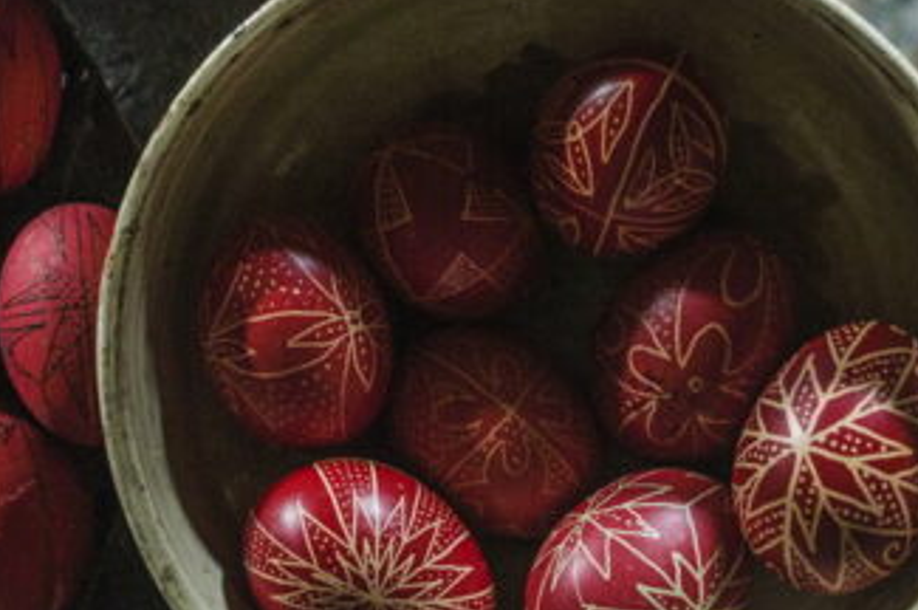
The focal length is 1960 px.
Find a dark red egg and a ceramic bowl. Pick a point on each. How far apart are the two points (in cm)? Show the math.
Dark red egg: at (843, 458), depth ≈ 41.8 cm
Ceramic bowl: at (786, 184), depth ≈ 46.1 cm
Offset in the image plane ≈ 6.0 cm
Depth offset = 46.1 - 41.8 = 4.3 cm
Total distance = √(offset in the image plane² + depth offset²) = √(6.0² + 4.3²) = 7.4 cm
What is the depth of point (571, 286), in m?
0.489
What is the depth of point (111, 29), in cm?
54.6
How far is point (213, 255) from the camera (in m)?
0.472
